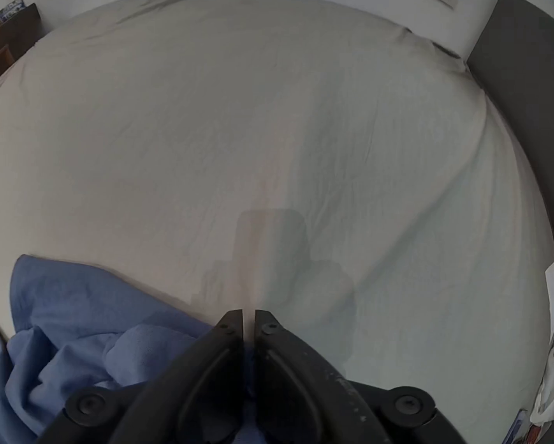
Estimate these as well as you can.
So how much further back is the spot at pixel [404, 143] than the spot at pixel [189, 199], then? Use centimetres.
6.5 centimeters
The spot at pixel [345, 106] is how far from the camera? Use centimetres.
23.2 centimeters
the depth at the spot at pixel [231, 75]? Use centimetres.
22.9 centimeters
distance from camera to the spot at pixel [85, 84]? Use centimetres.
20.3 centimeters
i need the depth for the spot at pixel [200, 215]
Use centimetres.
15.6 centimeters
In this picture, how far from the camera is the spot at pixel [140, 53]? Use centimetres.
24.1 centimeters
